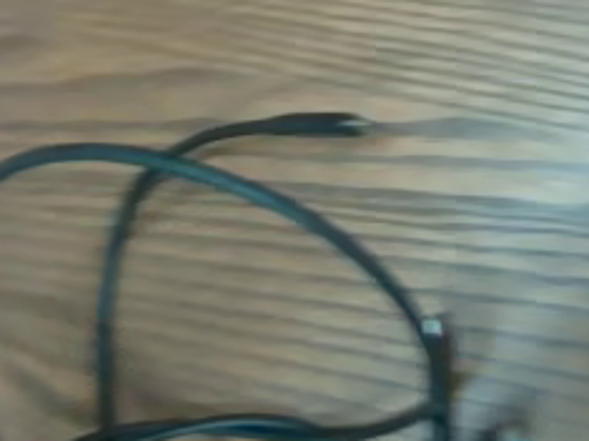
**Question:** What is the distance between the camera and the point at 367,274? Roughly is fine.
**Answer:** 27 centimetres.

**Question:** From the camera, how far is the point at 565,164? Roughly is fine.
**Answer:** 25 centimetres.

**Question:** what is distance of the point at 377,63 to the camera
Roughly is fine.
**Answer:** 27 centimetres.

**Question:** What's the depth to the point at 349,271? Roughly is fine.
**Answer:** 27 centimetres.

